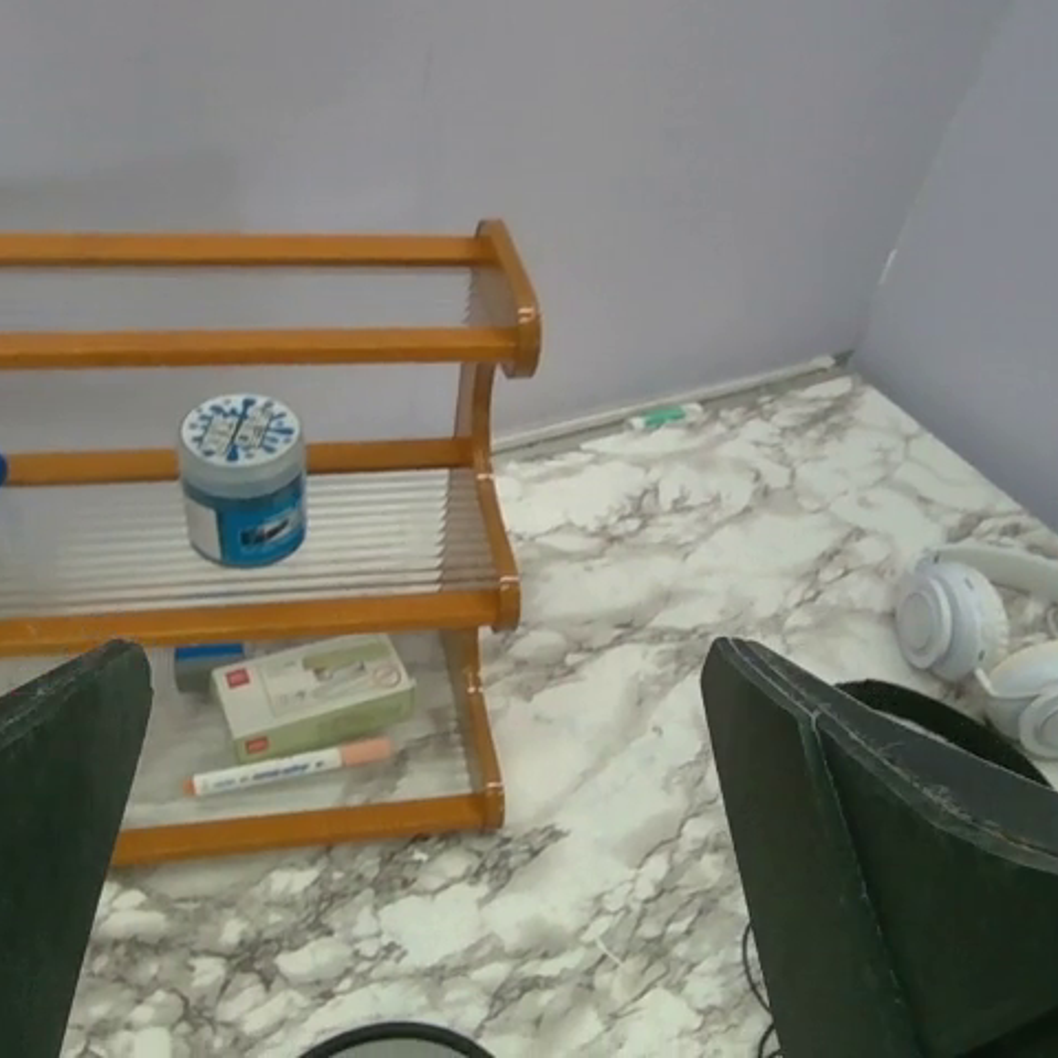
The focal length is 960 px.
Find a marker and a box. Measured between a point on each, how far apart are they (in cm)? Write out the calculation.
Marker: at (287, 768), depth ≈ 56.4 cm
Box: at (314, 695), depth ≈ 57.2 cm
Offset in the image plane ≈ 4.4 cm
Depth offset = 57.2 − 56.4 = 0.8 cm
Total distance = √(offset in the image plane² + depth offset²) = √(4.4² + 0.8²) = 4.5 cm
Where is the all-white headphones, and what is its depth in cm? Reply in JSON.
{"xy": [1034, 649], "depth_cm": 64.8}
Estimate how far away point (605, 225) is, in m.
0.757
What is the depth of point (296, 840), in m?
0.539
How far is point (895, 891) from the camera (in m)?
0.085
